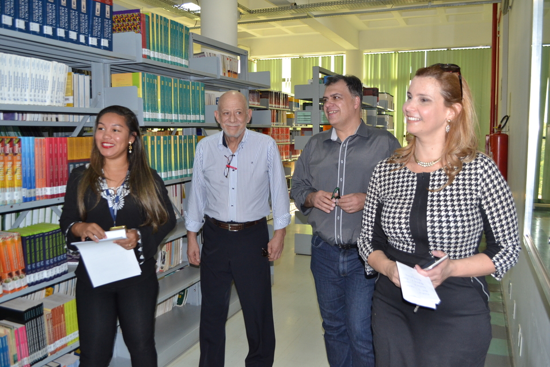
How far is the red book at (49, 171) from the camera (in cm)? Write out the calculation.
Endpoints: (49, 137), (50, 198)
Physical size ≈ 30.7 cm
Size in pixels = √((50 − 49)² + (198 − 137)²) = 61 px
Focal length ≈ 430 px
Distance = focal length × physical size ÷ size in pixels = 430 × 30.7 ÷ 61 = 216.4 cm
